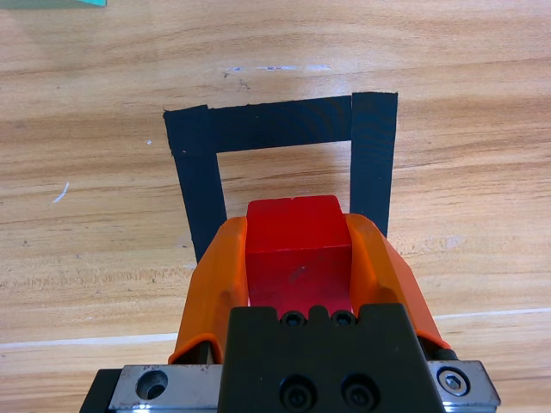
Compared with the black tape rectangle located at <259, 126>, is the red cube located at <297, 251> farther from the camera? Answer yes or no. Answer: No.
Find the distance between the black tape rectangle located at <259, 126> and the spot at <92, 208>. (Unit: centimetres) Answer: 9.4 centimetres.
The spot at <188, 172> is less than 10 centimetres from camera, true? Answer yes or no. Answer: No.
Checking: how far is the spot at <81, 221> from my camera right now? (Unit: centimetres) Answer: 17.2 centimetres.
